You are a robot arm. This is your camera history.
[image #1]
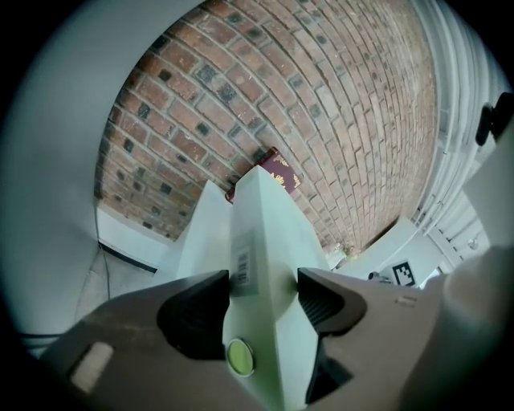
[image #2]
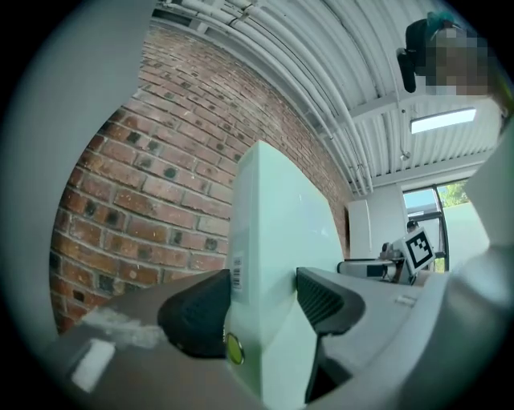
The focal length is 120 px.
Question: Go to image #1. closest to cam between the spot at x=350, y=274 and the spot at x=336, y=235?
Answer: The nearer to the camera, of the spot at x=350, y=274 and the spot at x=336, y=235, is the spot at x=336, y=235.

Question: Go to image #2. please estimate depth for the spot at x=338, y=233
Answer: The picture puts the spot at x=338, y=233 at a depth of 116.5 centimetres.

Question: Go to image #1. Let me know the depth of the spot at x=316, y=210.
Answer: Measured from the camera, the spot at x=316, y=210 is 58.1 centimetres away.

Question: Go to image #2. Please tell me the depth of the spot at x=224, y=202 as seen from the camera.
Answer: By my estimate, the spot at x=224, y=202 is 40.9 centimetres from the camera.

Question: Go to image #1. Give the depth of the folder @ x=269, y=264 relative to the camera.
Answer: Relative to the camera, the folder @ x=269, y=264 sits at a depth of 8.2 centimetres.

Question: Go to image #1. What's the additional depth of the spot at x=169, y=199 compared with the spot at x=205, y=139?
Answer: The depth of the spot at x=169, y=199 minus the depth of the spot at x=205, y=139 comes out to 7.7 centimetres.

